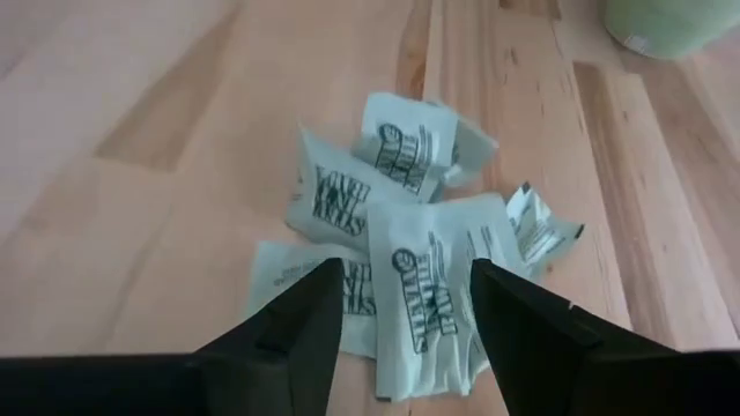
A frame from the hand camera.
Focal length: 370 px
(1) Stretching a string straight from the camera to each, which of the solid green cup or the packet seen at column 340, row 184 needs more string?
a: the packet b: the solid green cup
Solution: b
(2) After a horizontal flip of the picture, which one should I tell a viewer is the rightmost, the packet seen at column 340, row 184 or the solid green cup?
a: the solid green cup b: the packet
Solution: b
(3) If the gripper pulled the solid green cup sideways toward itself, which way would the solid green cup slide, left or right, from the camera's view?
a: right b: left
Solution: b
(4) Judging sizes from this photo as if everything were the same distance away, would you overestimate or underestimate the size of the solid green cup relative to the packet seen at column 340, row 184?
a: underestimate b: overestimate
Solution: a
